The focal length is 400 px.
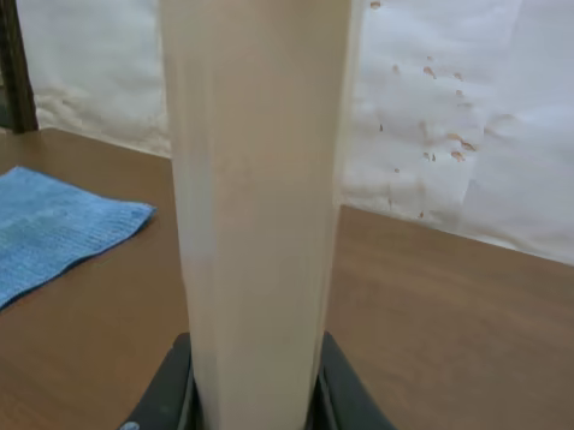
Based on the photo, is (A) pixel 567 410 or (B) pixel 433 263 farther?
(B) pixel 433 263

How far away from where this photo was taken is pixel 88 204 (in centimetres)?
49.9

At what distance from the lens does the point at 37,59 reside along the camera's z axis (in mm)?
759

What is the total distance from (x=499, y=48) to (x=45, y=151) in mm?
705

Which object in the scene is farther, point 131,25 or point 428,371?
point 131,25

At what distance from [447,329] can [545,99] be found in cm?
25.8

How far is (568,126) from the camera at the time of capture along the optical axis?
1.371 feet

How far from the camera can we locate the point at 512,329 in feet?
1.16

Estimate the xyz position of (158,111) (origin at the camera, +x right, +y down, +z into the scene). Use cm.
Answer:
(-21.9, -17.7, 65.0)

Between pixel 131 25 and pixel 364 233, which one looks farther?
pixel 131 25

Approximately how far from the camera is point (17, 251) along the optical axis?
0.40 m

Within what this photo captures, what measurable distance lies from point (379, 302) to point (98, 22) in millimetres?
641

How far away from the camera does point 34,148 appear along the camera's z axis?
0.69 meters

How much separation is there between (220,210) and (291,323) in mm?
23

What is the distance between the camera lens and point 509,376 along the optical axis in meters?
0.31

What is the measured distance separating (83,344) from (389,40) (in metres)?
0.44

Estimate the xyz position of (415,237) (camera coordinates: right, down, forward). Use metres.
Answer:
(0.152, 0.027, 0.485)

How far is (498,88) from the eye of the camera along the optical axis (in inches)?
17.00

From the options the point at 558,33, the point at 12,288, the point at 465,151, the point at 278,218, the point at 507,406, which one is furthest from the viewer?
the point at 465,151

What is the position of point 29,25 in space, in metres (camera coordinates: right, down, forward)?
(-0.511, -0.377, 0.735)

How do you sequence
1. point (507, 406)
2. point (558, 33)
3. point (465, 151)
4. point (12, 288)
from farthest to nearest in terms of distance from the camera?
point (465, 151), point (558, 33), point (12, 288), point (507, 406)

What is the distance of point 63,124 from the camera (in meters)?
0.79

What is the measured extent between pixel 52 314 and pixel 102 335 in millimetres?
57
